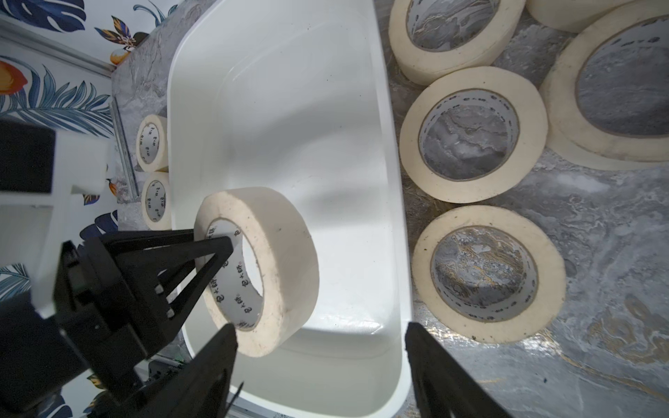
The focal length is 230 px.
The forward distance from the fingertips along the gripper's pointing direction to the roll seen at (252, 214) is 7cm.
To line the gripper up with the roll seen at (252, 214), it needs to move 5cm left.
